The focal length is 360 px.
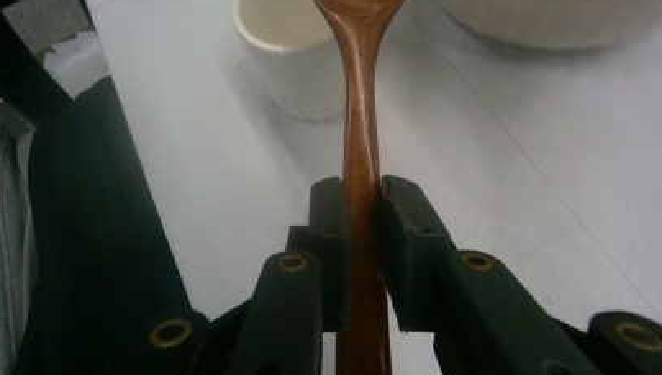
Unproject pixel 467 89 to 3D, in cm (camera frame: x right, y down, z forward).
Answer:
(8.1, -5.8, 21.1)

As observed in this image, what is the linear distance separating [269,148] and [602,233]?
184 millimetres

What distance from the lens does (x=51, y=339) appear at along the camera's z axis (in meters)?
0.26

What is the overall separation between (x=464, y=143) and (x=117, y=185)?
0.28 meters

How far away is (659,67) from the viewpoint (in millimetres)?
199

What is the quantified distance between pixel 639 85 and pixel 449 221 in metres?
0.13

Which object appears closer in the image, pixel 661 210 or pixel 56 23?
pixel 661 210

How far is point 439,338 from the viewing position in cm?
7.2

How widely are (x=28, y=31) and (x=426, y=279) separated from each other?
3.844 ft

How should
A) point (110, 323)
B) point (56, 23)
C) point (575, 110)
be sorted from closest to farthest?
1. point (575, 110)
2. point (110, 323)
3. point (56, 23)

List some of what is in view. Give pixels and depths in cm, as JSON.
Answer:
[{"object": "cup", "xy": [290, 46], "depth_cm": 15.2}, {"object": "spoon", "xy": [361, 144], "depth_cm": 9.7}]

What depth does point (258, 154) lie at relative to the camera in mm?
216

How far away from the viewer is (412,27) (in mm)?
230

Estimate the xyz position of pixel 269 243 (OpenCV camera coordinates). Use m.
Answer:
(-0.034, 0.031, 0.199)

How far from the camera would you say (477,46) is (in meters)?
0.22

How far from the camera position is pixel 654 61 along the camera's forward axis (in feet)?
0.66

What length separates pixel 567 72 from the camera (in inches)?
8.08

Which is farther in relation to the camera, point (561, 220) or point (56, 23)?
point (56, 23)
